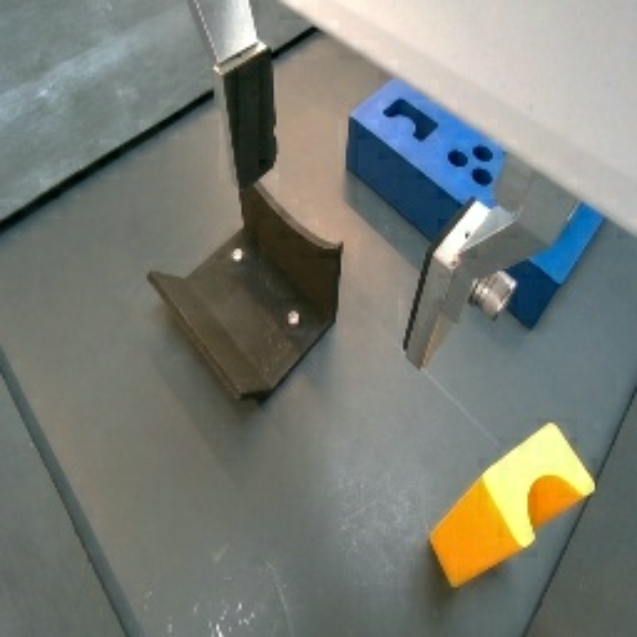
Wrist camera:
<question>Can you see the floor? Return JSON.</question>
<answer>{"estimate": true}</answer>
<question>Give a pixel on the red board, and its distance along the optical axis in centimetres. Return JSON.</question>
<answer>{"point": null, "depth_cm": null}</answer>
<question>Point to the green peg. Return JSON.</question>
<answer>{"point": null}</answer>
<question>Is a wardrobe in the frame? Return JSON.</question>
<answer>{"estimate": false}</answer>
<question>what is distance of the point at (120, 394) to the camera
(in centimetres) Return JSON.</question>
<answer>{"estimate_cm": 31.2}</answer>
